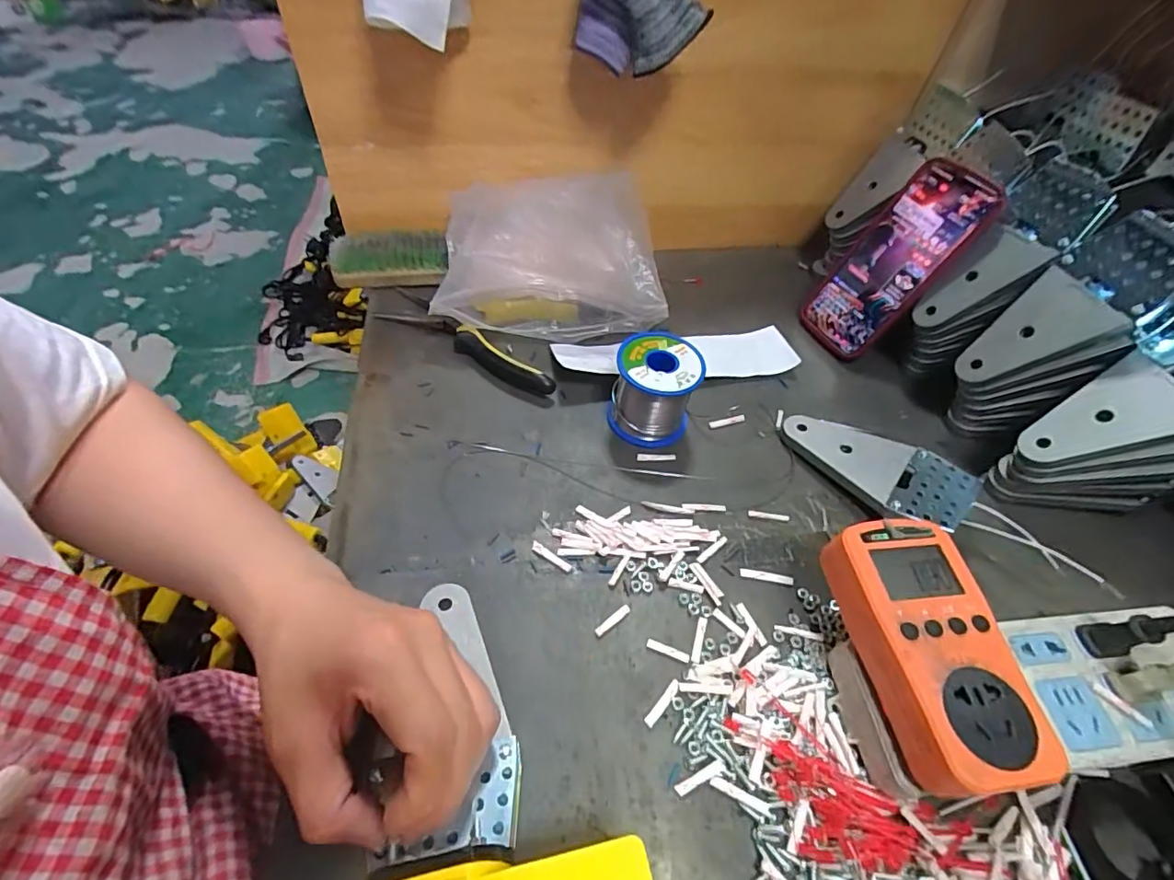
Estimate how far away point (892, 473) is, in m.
0.389
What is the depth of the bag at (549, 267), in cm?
48.9
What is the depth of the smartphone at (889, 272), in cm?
47.4
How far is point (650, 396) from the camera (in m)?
0.382
